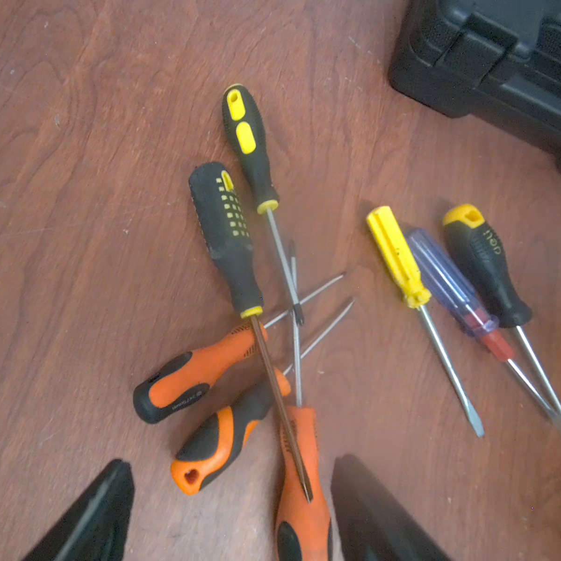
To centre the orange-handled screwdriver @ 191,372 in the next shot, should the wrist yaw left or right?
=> left
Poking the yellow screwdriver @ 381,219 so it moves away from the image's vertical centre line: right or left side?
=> left
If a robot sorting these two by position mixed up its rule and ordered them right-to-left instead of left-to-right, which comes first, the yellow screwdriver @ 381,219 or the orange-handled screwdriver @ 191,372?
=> the yellow screwdriver
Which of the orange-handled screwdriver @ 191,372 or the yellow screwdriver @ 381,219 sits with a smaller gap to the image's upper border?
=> the yellow screwdriver
